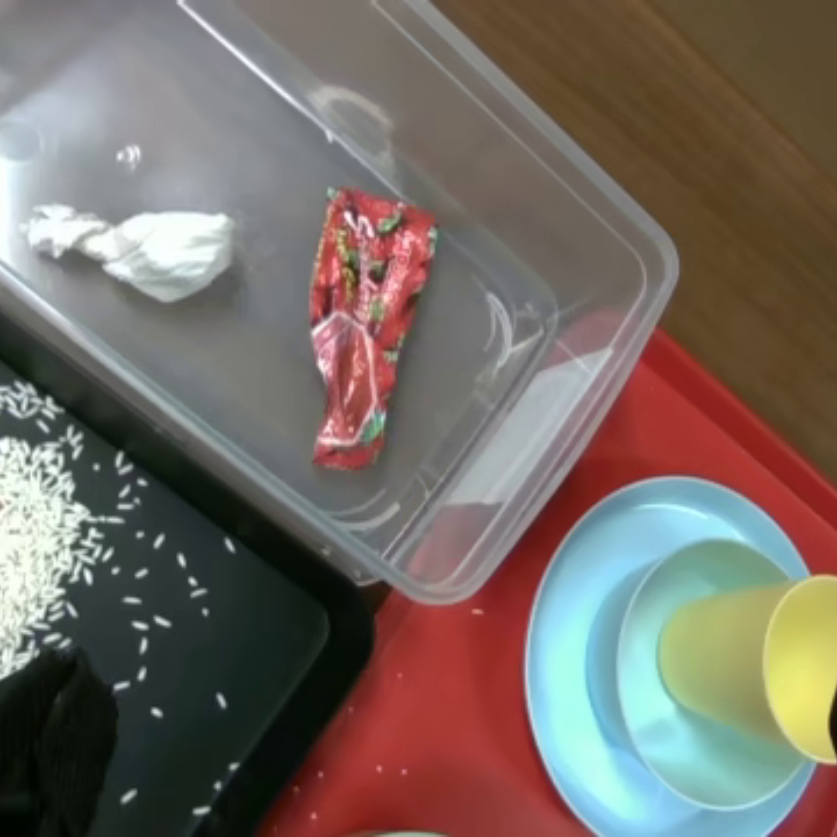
the red tray at (421, 763) lateral side vs the fingertips: left
TCP to the black tray at (277, 647) along tool axis: 17.4 centimetres
tool tip to the red wrapper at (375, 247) along axis: 28.8 centimetres
lateral correction for the red wrapper: left
measured depth of the red tray at (421, 763): 33.2 centimetres
